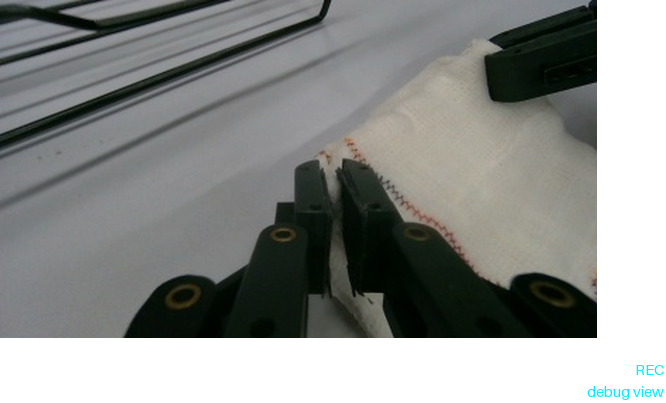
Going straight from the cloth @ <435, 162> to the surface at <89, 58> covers 16.1 cm.
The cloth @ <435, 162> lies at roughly 11.3 cm from the camera.
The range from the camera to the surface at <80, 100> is 13.1 cm.
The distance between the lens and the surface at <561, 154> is 13.1 cm.
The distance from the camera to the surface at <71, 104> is 12.9 cm.
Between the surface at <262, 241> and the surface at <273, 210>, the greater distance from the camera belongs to the surface at <273, 210>.
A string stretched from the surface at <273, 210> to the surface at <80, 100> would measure 9.7 cm.
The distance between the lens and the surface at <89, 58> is 14.3 cm.
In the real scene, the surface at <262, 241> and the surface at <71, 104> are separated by 11.8 cm, point to point.
